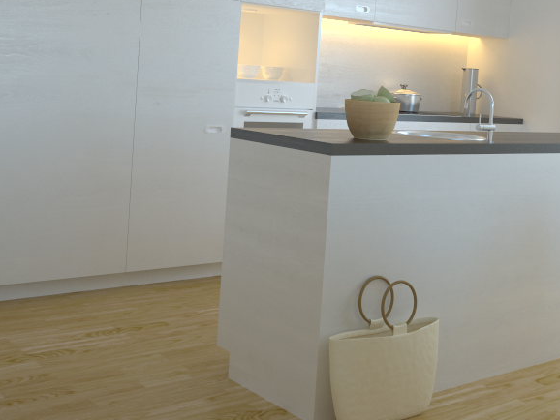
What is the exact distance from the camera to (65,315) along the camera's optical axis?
13.3 feet

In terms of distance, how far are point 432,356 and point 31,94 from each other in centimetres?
221

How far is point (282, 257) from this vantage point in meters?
3.06

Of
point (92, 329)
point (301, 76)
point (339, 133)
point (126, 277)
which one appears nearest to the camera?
point (339, 133)

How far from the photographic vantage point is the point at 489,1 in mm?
6166

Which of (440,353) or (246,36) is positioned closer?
(440,353)

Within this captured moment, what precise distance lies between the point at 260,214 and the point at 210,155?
1.59 meters

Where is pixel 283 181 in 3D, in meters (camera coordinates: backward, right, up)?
(-3.04, 0.01, 0.10)

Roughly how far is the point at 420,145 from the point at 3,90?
6.56ft

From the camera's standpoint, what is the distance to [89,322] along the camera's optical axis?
3.96 meters

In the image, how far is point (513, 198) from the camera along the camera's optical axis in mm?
3449

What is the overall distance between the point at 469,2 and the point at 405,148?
11.1 feet

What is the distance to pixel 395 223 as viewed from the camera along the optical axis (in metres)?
3.06

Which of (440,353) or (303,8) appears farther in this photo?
(303,8)

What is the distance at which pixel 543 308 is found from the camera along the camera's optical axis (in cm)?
369

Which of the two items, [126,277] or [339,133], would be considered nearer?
[339,133]

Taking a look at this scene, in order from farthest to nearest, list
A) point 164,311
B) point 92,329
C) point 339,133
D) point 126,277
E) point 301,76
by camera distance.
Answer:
1. point 301,76
2. point 126,277
3. point 164,311
4. point 92,329
5. point 339,133

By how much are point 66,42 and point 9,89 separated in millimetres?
352

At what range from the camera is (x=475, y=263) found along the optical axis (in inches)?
132

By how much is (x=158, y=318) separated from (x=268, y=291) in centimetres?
109

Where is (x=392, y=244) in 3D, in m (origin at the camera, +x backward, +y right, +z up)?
(-3.07, 0.40, -0.12)

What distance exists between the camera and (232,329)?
3.33 metres

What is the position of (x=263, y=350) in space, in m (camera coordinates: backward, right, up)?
(-3.18, -0.06, -0.50)
